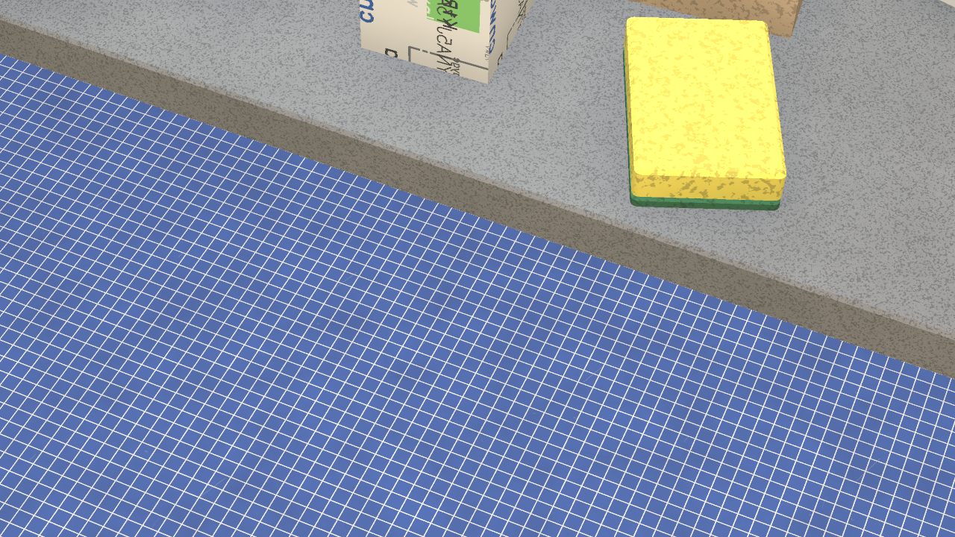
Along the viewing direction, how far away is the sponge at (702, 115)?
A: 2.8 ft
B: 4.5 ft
A: 2.8 ft
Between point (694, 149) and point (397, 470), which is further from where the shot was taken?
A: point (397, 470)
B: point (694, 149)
A: point (397, 470)
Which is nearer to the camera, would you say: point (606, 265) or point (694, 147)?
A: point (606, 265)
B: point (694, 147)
B: point (694, 147)
